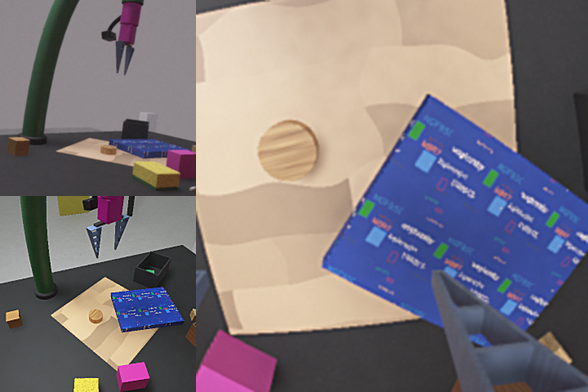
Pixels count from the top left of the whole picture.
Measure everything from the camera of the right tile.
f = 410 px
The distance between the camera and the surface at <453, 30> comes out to thirty-two centimetres.
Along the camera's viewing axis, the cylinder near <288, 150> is thirty-two centimetres out.
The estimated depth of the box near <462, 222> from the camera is thirty-five centimetres.
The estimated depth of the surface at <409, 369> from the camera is forty-two centimetres.
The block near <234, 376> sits thirty-four centimetres from the camera.
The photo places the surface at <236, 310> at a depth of thirty-eight centimetres.
